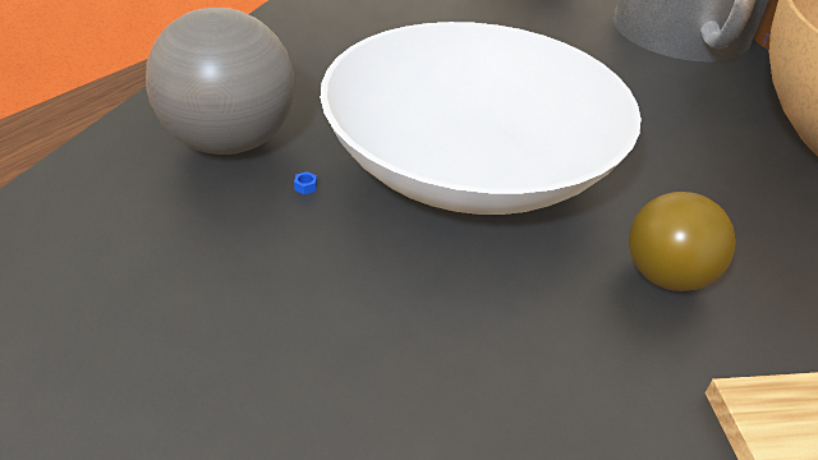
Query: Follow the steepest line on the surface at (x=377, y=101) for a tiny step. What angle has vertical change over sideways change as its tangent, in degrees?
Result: ~43 degrees
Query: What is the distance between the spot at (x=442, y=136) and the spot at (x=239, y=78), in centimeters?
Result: ~11 cm
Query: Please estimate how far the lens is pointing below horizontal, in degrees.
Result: ~42 degrees
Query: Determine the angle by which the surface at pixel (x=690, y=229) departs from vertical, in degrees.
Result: ~54 degrees
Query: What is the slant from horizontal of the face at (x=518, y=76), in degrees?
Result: ~49 degrees
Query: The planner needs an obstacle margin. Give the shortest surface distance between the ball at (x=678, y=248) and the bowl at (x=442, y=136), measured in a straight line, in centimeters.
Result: ~2 cm
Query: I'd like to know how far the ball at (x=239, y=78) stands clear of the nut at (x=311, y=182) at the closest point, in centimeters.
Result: ~2 cm
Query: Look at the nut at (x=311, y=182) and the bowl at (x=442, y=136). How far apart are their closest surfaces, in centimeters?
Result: ~2 cm
